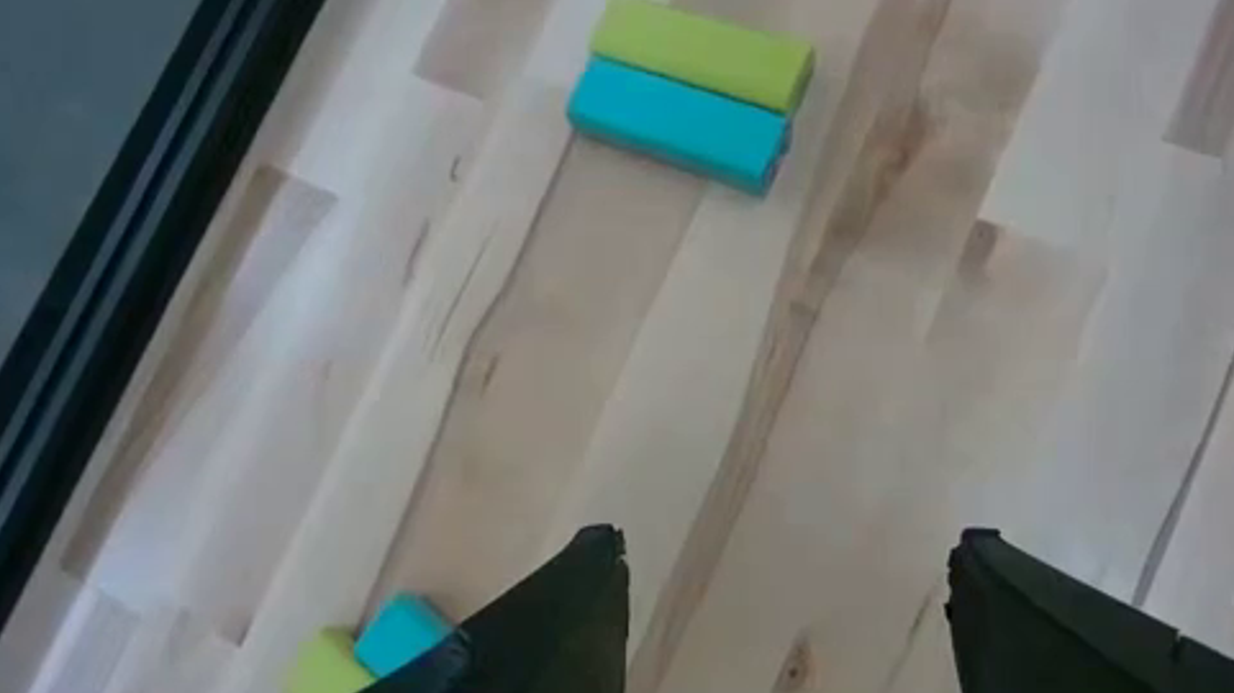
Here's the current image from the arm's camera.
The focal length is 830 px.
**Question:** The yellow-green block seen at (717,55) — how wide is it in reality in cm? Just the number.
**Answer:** 2

